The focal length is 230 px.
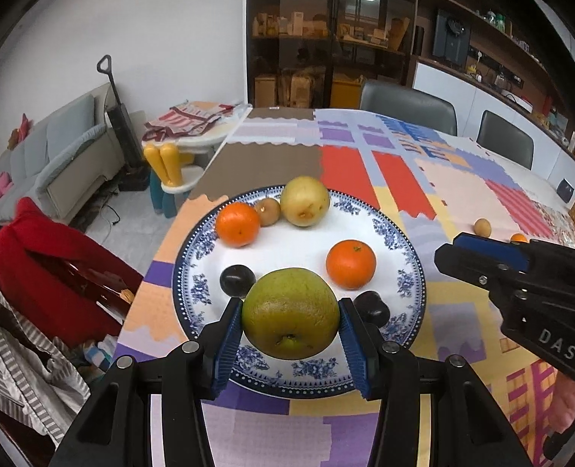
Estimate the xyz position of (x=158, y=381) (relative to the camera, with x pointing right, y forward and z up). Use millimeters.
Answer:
(-44, 59, -50)

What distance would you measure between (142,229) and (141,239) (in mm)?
90

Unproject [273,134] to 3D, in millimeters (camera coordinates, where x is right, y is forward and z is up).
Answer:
(-27, 416, 187)

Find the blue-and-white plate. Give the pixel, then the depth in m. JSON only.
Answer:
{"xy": [405, 248], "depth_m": 0.205}

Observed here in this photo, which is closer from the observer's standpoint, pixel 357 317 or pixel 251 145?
pixel 357 317

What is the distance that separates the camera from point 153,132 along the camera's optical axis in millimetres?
1031

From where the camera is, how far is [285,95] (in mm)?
1160

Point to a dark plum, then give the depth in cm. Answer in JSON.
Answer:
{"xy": [237, 281], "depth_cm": 16.5}

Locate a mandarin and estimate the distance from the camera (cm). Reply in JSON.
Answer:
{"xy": [239, 225], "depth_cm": 19.3}

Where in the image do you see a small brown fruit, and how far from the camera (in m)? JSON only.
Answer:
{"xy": [267, 212], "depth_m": 0.221}

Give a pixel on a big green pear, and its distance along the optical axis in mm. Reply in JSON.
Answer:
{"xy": [291, 314], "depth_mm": 93}

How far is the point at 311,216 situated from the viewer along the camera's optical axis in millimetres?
211

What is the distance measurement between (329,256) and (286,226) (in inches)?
2.68

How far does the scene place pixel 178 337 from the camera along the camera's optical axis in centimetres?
15.0

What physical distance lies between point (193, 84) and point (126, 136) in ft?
2.03

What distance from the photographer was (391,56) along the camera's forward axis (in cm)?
94.1

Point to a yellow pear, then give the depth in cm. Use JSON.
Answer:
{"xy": [305, 207], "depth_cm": 20.7}

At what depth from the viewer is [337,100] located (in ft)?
3.49

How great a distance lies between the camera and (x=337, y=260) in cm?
17.1

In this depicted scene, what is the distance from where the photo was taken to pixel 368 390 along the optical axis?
5.9 cm

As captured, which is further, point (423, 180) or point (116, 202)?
point (116, 202)

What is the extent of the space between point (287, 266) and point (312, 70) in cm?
131.3

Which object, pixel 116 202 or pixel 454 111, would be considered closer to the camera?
pixel 454 111
